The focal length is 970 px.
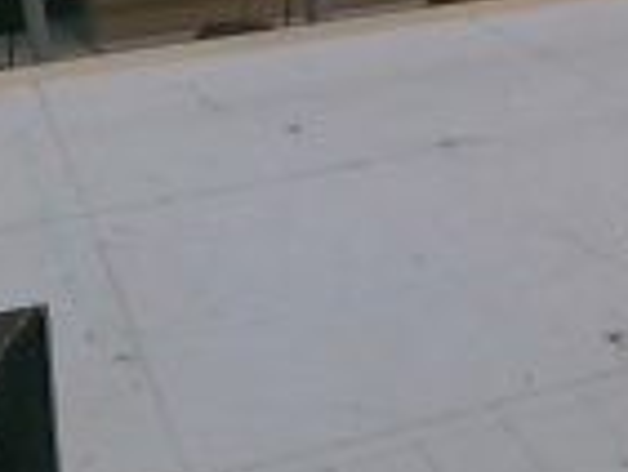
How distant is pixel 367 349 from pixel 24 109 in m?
0.207

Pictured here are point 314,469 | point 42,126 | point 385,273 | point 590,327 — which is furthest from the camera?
point 42,126

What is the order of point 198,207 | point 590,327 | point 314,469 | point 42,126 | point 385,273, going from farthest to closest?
point 42,126, point 198,207, point 385,273, point 590,327, point 314,469

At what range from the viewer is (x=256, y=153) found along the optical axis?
32.9 cm

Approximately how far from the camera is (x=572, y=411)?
205 millimetres

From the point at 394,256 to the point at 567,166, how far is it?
0.078m

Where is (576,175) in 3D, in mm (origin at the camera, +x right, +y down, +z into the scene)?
(81, -18, 307)

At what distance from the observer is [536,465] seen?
0.625ft

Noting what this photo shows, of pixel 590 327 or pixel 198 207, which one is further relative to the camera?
pixel 198 207

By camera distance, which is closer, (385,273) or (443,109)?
(385,273)

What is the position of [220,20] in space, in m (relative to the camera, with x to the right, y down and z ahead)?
(-0.251, -0.568, 2.621)

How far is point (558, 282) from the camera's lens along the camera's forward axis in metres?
0.251

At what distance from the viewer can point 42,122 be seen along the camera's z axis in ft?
1.184

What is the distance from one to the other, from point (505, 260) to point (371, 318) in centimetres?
4.5

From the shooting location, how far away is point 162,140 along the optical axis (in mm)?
343

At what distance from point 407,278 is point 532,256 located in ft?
0.117

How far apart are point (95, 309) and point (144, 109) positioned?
14.0cm

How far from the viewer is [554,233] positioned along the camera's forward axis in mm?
275

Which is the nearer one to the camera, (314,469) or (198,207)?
(314,469)

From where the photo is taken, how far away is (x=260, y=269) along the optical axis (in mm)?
262

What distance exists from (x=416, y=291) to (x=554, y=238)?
0.157ft

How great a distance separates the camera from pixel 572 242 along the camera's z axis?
0.883ft

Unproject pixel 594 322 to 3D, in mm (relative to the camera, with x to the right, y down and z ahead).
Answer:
(67, 21, 234)
